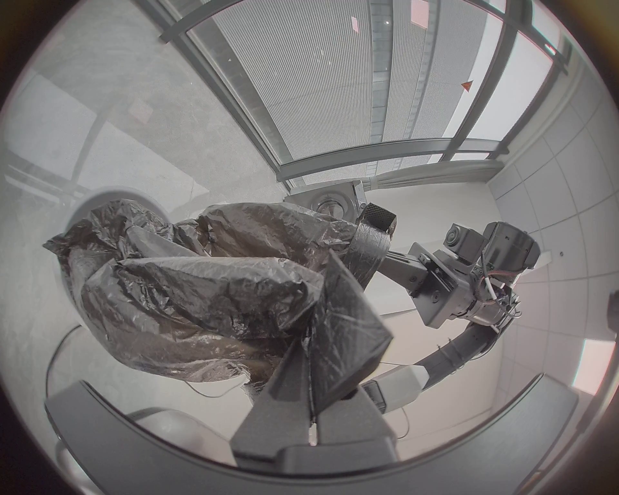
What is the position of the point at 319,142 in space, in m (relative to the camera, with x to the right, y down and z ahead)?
(0.089, -0.958, 1.354)

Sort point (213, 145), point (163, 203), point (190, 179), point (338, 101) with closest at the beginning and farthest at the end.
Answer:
point (163, 203), point (190, 179), point (213, 145), point (338, 101)

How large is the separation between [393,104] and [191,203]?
1.501 meters

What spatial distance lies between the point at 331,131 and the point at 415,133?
0.823 metres

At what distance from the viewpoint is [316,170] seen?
1.663 m

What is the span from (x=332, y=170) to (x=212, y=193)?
1348 mm

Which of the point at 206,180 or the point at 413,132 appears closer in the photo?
the point at 206,180

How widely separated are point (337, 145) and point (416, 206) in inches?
49.14

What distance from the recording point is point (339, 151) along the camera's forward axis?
1.484 m

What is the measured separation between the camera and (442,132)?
116.3cm

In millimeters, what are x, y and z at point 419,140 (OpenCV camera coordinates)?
(1127, -1112, 1333)

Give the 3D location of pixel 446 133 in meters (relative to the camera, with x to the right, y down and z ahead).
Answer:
(1.380, -1.160, 1.173)

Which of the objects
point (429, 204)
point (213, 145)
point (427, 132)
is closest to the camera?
point (213, 145)

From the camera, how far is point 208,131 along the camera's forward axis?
0.659 metres

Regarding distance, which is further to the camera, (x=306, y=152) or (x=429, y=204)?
(x=429, y=204)

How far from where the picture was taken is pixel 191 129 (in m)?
0.544

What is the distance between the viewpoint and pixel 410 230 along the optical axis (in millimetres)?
1867

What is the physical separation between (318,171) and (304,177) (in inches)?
6.66

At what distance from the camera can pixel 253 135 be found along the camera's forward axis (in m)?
1.081

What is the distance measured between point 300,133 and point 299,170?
43.8cm

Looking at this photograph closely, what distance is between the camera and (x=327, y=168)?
1.649 meters

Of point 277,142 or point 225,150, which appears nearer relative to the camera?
point 225,150

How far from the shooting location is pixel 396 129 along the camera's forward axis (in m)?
1.198
